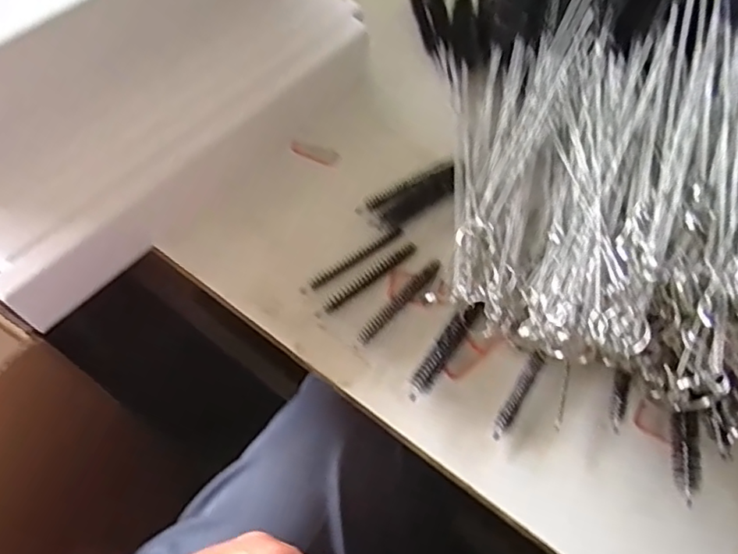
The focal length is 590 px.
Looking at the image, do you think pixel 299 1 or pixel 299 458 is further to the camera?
pixel 299 1

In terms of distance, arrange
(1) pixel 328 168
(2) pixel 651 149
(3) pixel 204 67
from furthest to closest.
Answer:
(1) pixel 328 168 > (3) pixel 204 67 > (2) pixel 651 149

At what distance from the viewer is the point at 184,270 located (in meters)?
0.405

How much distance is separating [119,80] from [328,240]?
173 mm

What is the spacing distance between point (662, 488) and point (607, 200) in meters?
0.171

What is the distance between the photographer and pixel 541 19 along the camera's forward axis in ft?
1.442

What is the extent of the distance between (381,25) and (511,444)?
357mm

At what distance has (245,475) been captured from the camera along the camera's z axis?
402 millimetres

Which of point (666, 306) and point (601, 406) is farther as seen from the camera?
point (601, 406)

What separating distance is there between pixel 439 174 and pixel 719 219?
0.609 feet

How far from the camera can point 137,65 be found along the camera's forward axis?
1.291ft

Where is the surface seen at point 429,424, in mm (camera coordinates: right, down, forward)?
(37, 90, 359)

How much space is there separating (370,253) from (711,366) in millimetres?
215

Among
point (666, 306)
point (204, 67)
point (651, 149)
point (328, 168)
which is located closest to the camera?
point (666, 306)

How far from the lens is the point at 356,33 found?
443mm

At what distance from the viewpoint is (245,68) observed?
0.415 meters

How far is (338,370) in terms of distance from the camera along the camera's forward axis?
379 millimetres

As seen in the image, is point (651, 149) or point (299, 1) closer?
point (651, 149)

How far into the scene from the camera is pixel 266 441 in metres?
0.411

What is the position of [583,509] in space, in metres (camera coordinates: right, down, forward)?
(0.124, 0.135, 0.343)

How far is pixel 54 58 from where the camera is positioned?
1.225ft

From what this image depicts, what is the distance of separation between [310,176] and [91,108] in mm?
154

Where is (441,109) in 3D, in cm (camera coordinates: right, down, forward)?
(5.8, -13.4, 47.1)
